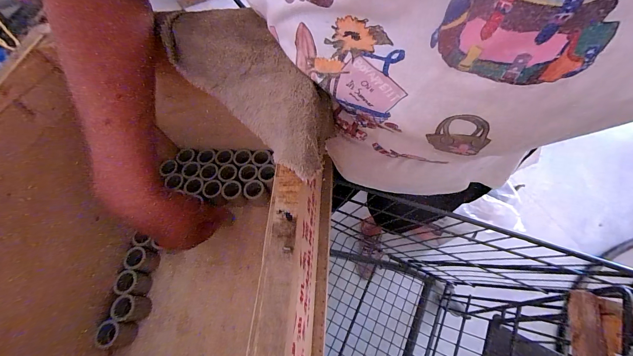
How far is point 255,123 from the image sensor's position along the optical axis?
0.750ft

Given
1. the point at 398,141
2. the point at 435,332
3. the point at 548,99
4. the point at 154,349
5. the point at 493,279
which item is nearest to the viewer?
the point at 548,99

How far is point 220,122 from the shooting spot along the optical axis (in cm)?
44.9

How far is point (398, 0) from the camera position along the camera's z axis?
0.142 metres

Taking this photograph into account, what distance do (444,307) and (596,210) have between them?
1.245 meters

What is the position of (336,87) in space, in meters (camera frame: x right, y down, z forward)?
(0.015, -0.067, 0.198)

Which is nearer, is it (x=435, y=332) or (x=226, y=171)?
(x=226, y=171)

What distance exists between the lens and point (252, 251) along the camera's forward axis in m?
0.399

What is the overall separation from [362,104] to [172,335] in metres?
0.390

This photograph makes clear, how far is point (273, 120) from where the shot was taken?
0.669 ft

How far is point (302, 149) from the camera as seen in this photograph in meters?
0.172

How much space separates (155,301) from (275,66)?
37.7 cm

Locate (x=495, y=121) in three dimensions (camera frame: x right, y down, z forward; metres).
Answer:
(0.113, -0.036, 0.171)

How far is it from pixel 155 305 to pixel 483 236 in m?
0.502

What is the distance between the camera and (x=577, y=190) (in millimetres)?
1391

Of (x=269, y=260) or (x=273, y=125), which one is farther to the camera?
(x=273, y=125)

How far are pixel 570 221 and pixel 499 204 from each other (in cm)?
80.6

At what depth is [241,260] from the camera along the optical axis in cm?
39.6

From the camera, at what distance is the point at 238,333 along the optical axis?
14.20 inches

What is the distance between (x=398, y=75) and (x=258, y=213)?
0.974 feet

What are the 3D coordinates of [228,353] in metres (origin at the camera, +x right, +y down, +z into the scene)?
(-0.113, 0.227, 0.349)

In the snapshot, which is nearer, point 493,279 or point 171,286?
point 171,286

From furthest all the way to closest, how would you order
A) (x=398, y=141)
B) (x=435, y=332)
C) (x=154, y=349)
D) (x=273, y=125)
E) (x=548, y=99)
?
(x=435, y=332) → (x=154, y=349) → (x=398, y=141) → (x=273, y=125) → (x=548, y=99)
